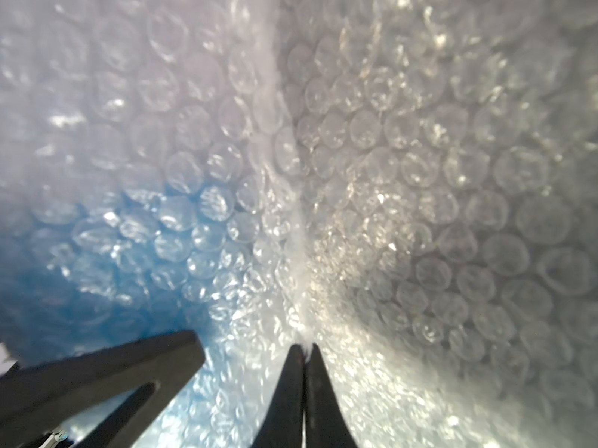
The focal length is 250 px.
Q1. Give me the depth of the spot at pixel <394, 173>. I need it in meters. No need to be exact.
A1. 0.08 meters.

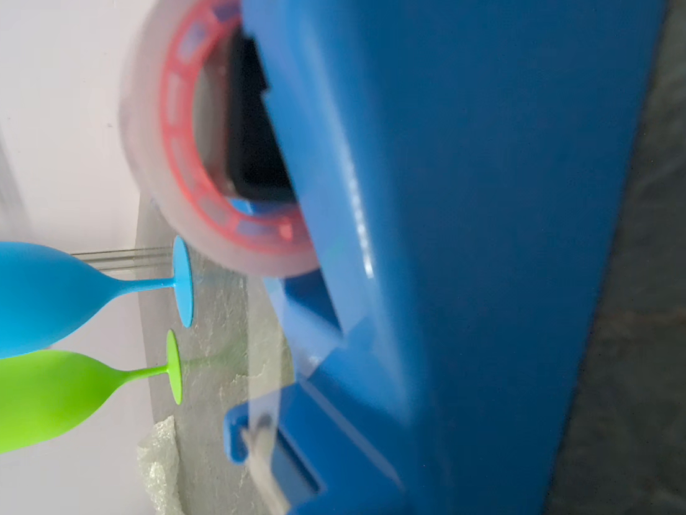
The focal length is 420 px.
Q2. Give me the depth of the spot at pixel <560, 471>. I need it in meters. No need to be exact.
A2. 0.07 meters.

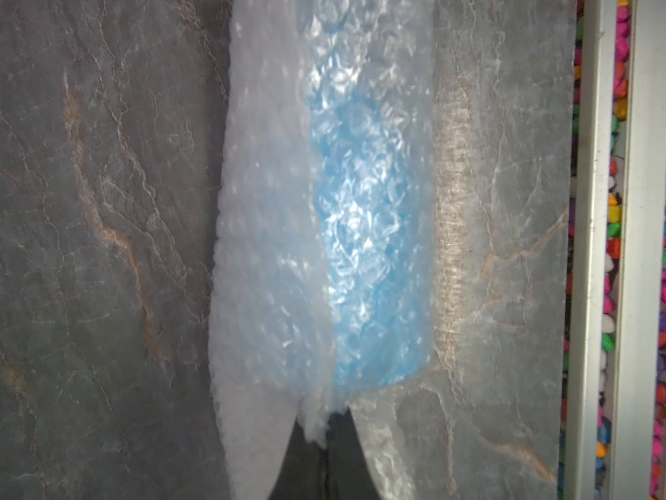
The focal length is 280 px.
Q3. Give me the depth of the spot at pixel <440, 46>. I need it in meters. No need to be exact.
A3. 0.16 meters.

